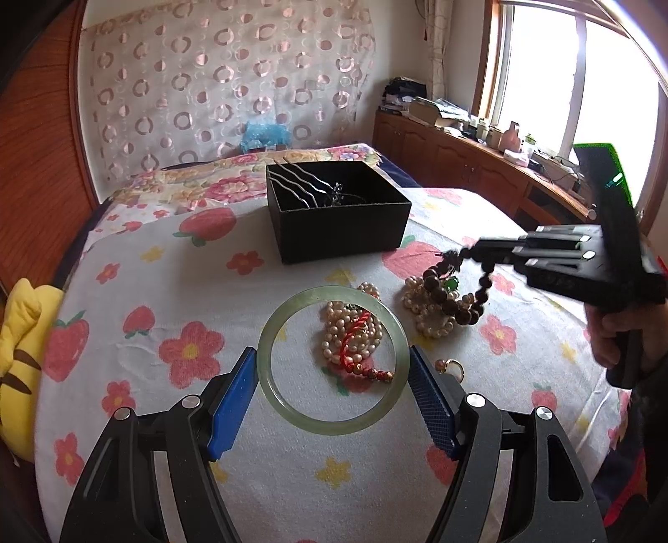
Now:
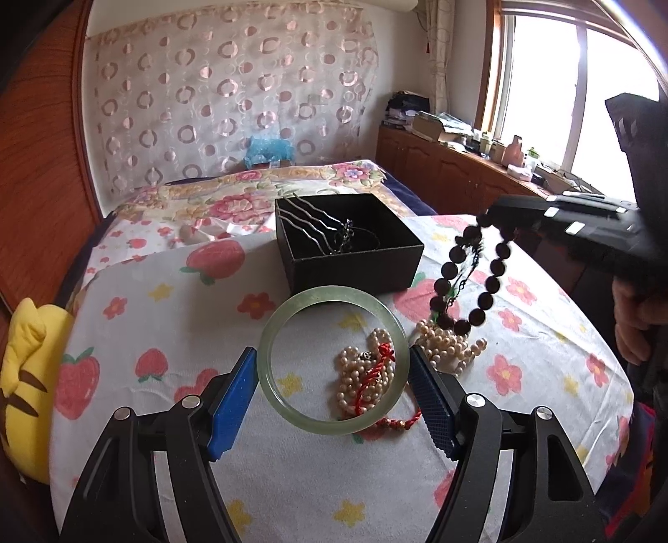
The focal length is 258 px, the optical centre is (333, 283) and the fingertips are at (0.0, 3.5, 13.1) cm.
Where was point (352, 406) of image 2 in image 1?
[337, 355]
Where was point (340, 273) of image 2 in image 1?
[327, 228]
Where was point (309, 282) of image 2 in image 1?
[296, 236]
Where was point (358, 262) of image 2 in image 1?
[345, 217]
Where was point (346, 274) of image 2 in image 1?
[334, 230]
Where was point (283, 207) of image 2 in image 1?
[274, 170]
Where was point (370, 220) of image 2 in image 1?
[361, 188]
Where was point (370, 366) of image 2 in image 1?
[357, 315]
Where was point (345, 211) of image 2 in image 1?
[335, 177]
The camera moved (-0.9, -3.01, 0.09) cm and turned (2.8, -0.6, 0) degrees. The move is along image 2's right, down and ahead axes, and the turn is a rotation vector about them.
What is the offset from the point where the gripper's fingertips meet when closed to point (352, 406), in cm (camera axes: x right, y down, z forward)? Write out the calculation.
Same point in image 1: (337, 355)
Lens distortion: too large to triangulate
Estimated depth ≈ 17.0 cm
Right of the camera ≈ 1.4 cm
Down from the camera ≈ 8.8 cm
Offset = (right, down, depth) − fingertips = (1.4, 8.8, 17.0) − (0.0, 3.5, 13.1) = (1.4, 5.3, 3.9) cm
If I closed now, would that point be between the fingertips? no
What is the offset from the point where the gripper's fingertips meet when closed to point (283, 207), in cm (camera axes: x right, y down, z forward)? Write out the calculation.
Same point in image 1: (274, 170)
Lens distortion: too large to triangulate
Estimated depth ≈ 29.3 cm
Right of the camera ≈ -6.0 cm
Down from the camera ≈ -9.1 cm
Offset = (right, down, depth) − fingertips = (-6.0, -9.1, 29.3) − (0.0, 3.5, 13.1) = (-6.0, -12.6, 16.2) cm
If I closed now, would that point be between the fingertips? no
